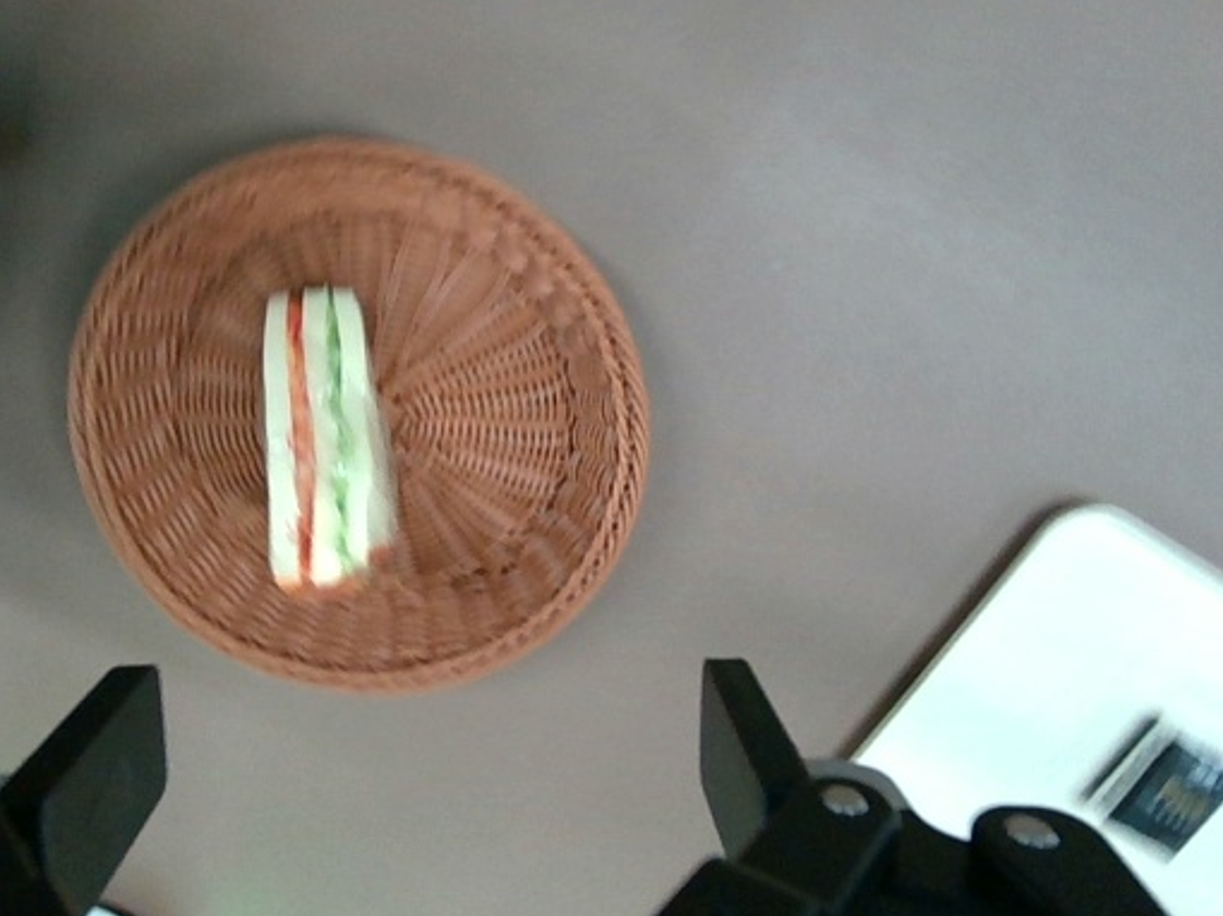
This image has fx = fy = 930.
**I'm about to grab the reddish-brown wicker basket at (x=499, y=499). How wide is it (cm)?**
29.1 cm

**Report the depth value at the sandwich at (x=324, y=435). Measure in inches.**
17.4 in

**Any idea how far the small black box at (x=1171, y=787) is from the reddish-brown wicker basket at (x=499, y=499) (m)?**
0.455 m

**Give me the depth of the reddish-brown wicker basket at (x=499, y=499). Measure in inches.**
20.6 in

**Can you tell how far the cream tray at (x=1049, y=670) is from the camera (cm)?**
56.6 cm

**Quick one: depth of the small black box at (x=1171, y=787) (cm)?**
57.3 cm

